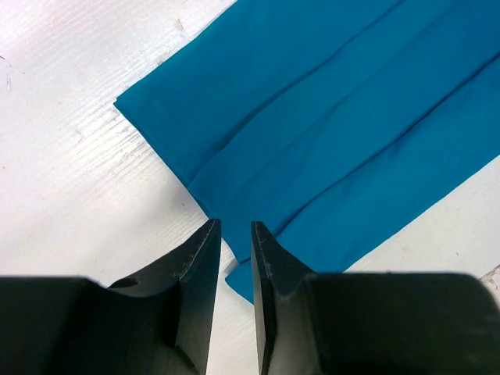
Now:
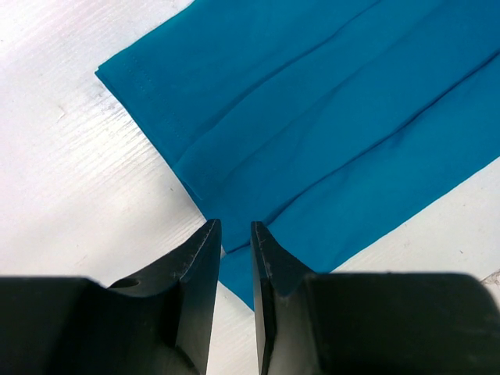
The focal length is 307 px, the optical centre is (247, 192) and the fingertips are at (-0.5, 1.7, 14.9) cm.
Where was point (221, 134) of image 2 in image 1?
[232, 154]
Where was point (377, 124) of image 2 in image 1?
[376, 136]
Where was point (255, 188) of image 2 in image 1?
[265, 201]
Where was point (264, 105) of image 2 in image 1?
[270, 124]
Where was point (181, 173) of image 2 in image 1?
[196, 192]
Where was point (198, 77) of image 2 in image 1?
[208, 102]
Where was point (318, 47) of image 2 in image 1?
[318, 68]
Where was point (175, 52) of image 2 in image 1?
[186, 80]
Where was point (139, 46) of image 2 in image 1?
[153, 77]
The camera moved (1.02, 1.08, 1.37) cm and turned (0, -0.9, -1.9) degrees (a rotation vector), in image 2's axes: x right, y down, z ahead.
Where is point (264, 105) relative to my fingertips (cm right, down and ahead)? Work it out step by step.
Match in image 1: (270, 124)
Lens distortion: small
Corrected for the turn = (270, 124) rotated by (0, 0.9, 1.9) degrees = (277, 125)
Disparity in y = 125 - 105 = 20 px
Pixels from centre = 125 - 192 = -67 px
Depth = (focal length * move down - pixels from centre * move ahead) / disparity = (307 * 1.08 - (-67) * 1.37) / 20 = (331.56 - (-91.79)) / 20 = 423.35 / 20 = 21.2 cm
Right of the camera = (x - centre x) * depth / focal length = (264 - 247) * 21.2 / 307 = 1.2 cm
Down from the camera = (y - centre y) * depth / focal length = (105 - 192) * 21.2 / 307 = -6.0 cm
Offset = (right, down, depth) - fingertips = (1.2, -6.0, 21.2) - (-0.5, 1.7, 14.9) = (1.7, -7.7, 6.3) cm
Would the fingertips close on that exact spot? no
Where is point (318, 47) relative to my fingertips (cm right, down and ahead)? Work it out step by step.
Match in image 1: (318, 68)
Lens distortion: small
Corrected for the turn = (318, 68) rotated by (0, 0.9, 1.9) degrees = (327, 70)
Disparity in y = 70 - 47 = 23 px
Pixels from centre = 70 - 192 = -122 px
Depth = (focal length * move down - pixels from centre * move ahead) / disparity = (307 * 1.08 - (-122) * 1.37) / 23 = (331.56 - (-167.14)) / 23 = 498.7 / 23 = 21.7 cm
Right of the camera: about 5.1 cm
Down from the camera: about -10.4 cm
Offset = (right, down, depth) - fingertips = (5.1, -10.4, 21.7) - (-0.5, 1.7, 14.9) = (5.6, -12.1, 6.8) cm
Would the fingertips close on that exact spot? no
